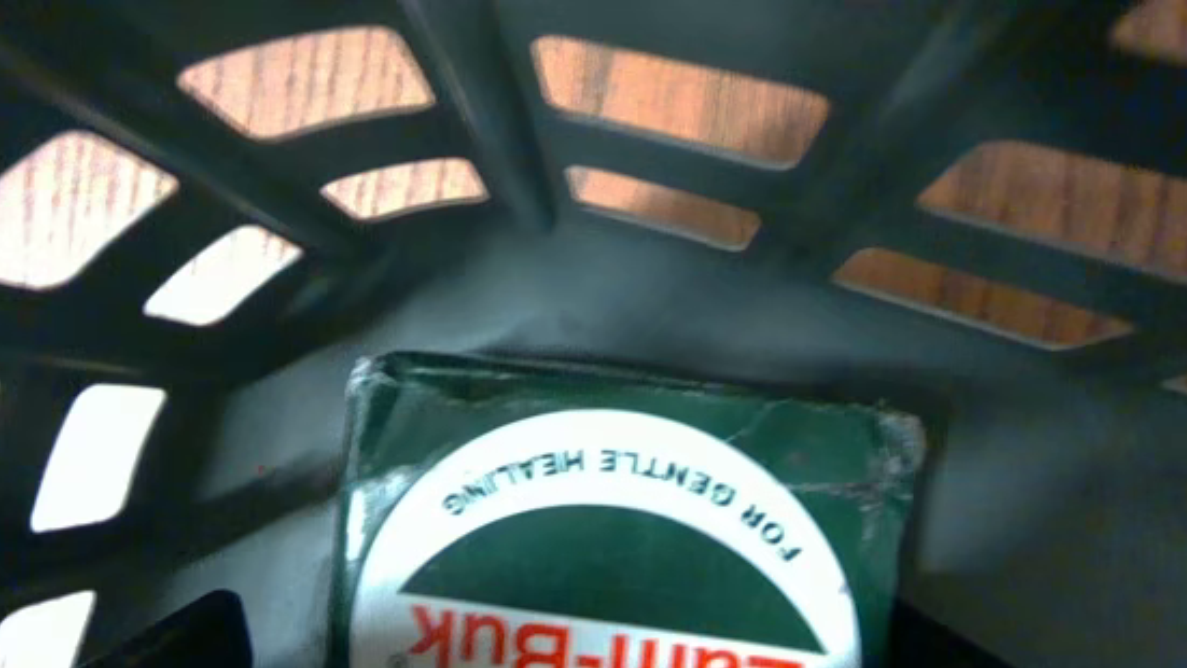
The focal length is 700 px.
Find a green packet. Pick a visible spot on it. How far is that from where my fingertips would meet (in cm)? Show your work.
Where the fingertips would meet: pixel (533, 637), depth ≈ 9.5 cm
Green packet: pixel (623, 529), depth ≈ 7.7 cm
Ahead = object depth − fingertip depth = 7.7 − 9.5 = -1.8 cm
Right of the fingertips ≈ 1.0 cm
Down from the fingertips ≈ -1.8 cm
Straight-line distance = √(ahead² + right² + down²) = √((-1.8)² + 1.0² + (-1.8)²) = 2.7 cm
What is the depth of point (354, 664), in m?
0.081
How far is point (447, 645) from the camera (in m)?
0.079
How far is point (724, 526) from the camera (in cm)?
7.6
